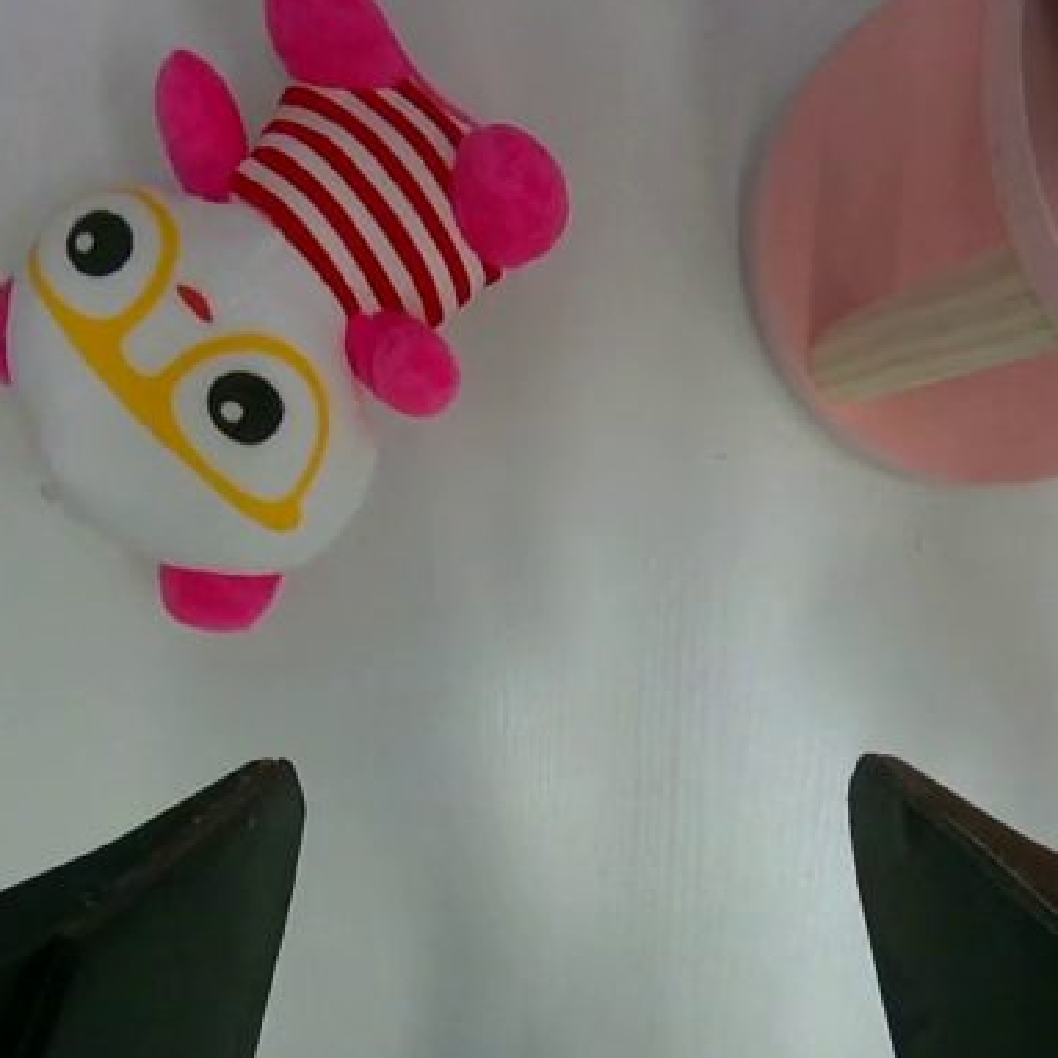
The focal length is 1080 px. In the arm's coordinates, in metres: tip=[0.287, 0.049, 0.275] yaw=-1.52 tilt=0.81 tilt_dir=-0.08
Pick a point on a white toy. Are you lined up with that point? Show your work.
White toy: pixel (205, 385)
Where the gripper would land if lowered straight down: (487, 653)
Gap right in the picture ≈ -0.083 m
Gap up in the picture ≈ 0.083 m
Picture right, in the arm's axes = (cos(yaw), sin(yaw)) = (cos(-1.52), sin(-1.52)) = (0.051, -0.999)
Picture up, in the arm's axes = (-sin(yaw), cos(yaw)) = (0.999, 0.051)
Move = gap right × picture right + gap up × picture up = -0.083 × (0.051, -0.999) + 0.083 × (0.999, 0.051) = (0.079, 0.087) m
Goal = tip + move = (0.287, 0.049) + (0.079, 0.087) = (0.366, 0.136) m
Length of the move = √(0.079² + 0.087²) = 0.118 m
Lined up (within 0.02 m)? 0.118 ≥ 0.02, so no
